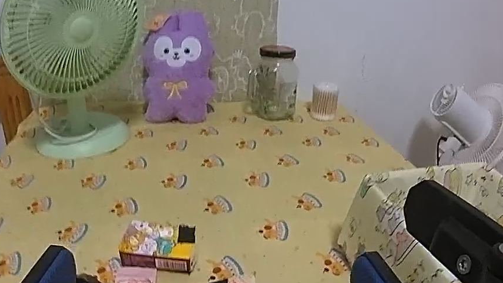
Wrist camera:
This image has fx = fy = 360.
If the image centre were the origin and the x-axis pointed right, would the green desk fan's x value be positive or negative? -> Negative.
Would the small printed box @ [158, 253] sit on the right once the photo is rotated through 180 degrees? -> Yes.
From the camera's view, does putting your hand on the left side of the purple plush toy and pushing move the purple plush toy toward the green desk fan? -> No.
